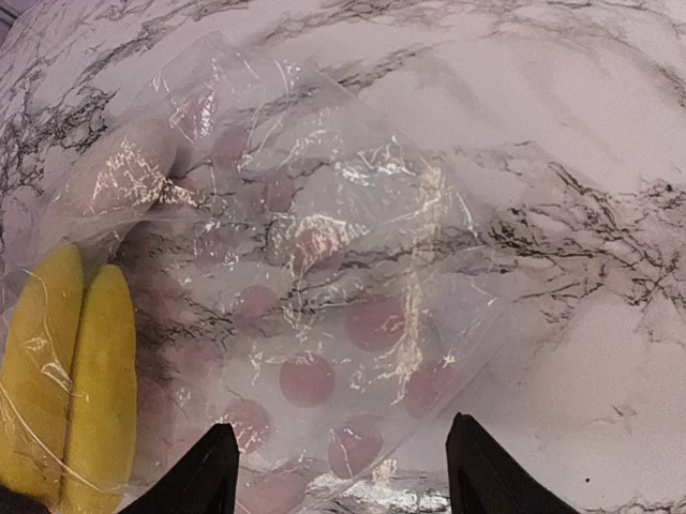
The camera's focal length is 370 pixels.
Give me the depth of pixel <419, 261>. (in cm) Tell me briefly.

Estimated at 15.4 cm.

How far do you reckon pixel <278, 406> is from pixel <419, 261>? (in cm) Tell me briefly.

About 9.2 cm, straight-line.

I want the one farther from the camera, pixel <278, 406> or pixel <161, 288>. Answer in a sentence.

Pixel <161, 288> lies farther out.

